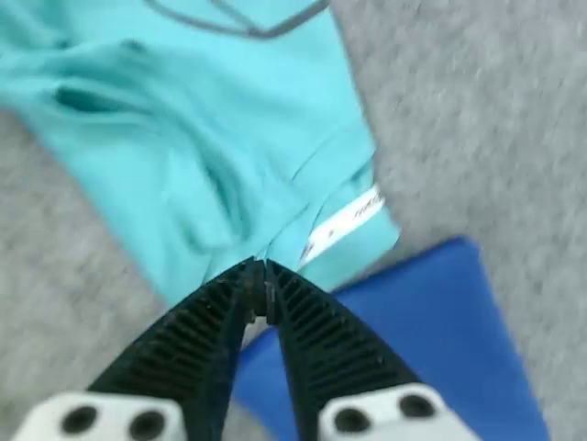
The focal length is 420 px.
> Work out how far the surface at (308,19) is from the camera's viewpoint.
180 mm
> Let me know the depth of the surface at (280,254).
194 mm
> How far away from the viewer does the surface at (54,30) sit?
173 mm
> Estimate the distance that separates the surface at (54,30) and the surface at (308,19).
106 mm
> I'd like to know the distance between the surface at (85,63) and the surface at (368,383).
162 mm
